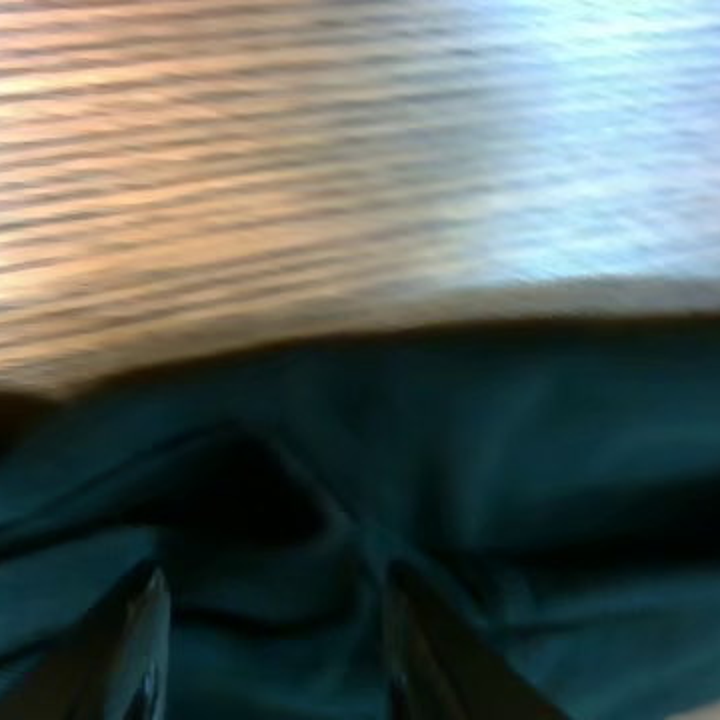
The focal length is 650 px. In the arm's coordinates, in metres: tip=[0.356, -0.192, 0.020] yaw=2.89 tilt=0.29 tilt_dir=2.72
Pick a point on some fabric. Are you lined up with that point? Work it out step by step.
Fabric: pixel (637, 483)
Spot straight below the gripper: (233, 476)
Gap right in the image ≈ 0.102 m
Gap up in the image ≈ -0.026 m
Image right, in the arm's axes = (cos(yaw), sin(yaw)) = (cos(2.89), sin(2.89)) = (-0.969, 0.249)
Image up, in the arm's axes = (-sin(yaw), cos(yaw)) = (-0.249, -0.969)
Move = gap right × image right + gap up × image up = 0.102 × (-0.969, 0.249) + (-0.026) × (-0.249, -0.969) = (-0.092, 0.051) m
Goal = tip + move = (0.356, -0.192) + (-0.092, 0.051) = (0.264, -0.141) m
Length of the move = √((-0.092)² + 0.051²) = 0.105 m
Lined up (within 0.02 m)? 0.105 ≥ 0.02, so no
